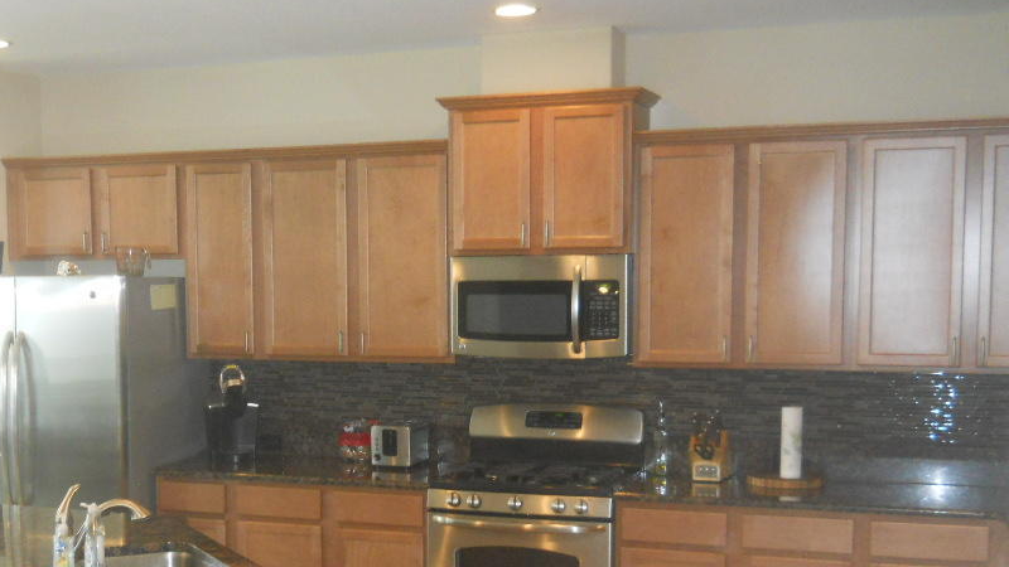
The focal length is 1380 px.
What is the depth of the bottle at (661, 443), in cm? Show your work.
Opposite edges: (663, 400), (654, 476)
Real size ~ 32.0 cm
Size in the image = sqrt((663 - 654)**2 + (476 - 400)**2) = 77 px
Depth = focal length * real size / size in the image = 1380 * 32.0 / 77 = 573.5 cm
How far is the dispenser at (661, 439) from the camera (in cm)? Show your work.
Opposite edges: (663, 399), (654, 476)
Real size ~ 32.3 cm
Size in the image = sqrt((663 - 654)**2 + (476 - 399)**2) = 78 px
Depth = focal length * real size / size in the image = 1380 * 32.3 / 78 = 571.5 cm
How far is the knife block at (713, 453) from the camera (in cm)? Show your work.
Opposite edges: (708, 414), (712, 484)
Real size ~ 29.4 cm
Size in the image = sqrt((712 - 708)**2 + (484 - 414)**2) = 70 px
Depth = focal length * real size / size in the image = 1380 * 29.4 / 70 = 579.6 cm
